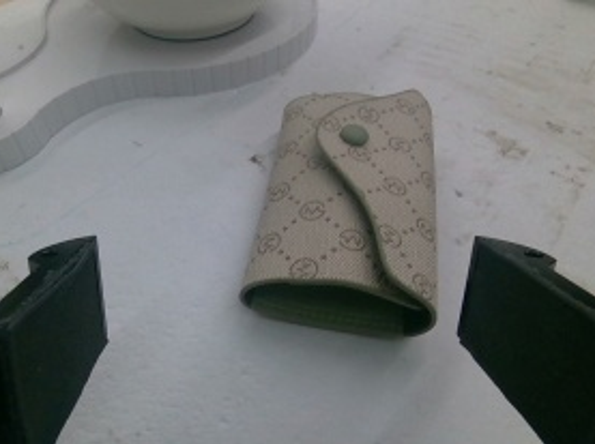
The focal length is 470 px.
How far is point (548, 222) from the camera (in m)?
0.186
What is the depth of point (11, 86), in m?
0.236
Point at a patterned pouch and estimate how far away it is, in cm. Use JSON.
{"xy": [342, 256], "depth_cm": 14.4}
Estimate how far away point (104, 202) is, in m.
0.199
